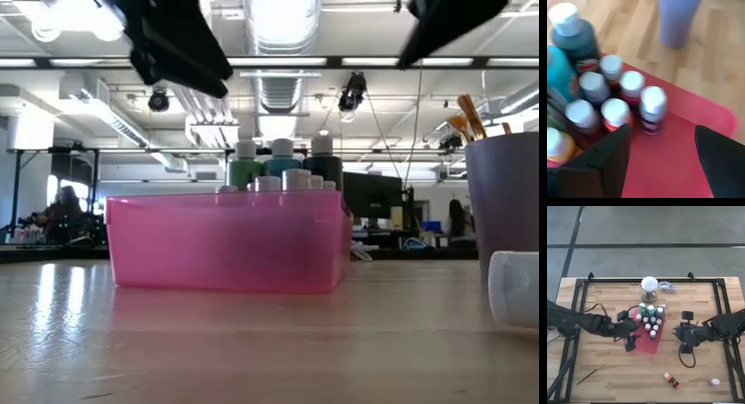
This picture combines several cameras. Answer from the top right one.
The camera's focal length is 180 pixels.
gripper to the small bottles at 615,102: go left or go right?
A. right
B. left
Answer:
B
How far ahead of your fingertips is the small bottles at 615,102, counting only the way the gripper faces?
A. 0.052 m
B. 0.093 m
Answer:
B
